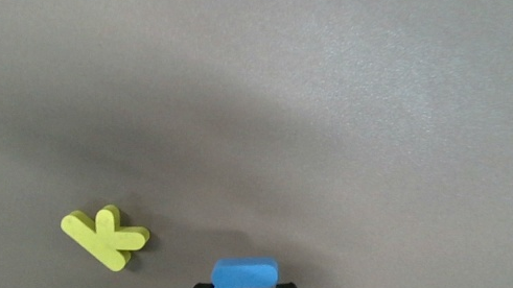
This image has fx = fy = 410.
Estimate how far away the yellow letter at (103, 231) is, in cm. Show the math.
Real size ≈ 2.1 cm
Edges: (88, 251), (119, 212)
Size in the image = √((119 - 88)² + (251 - 212)²) = 50 px
Distance from the camera = focal length · real size / size in the image = 410 · 2.1 / 50 = 17.2 cm
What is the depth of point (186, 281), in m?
0.184
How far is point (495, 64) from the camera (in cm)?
17.2
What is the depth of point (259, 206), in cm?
18.0
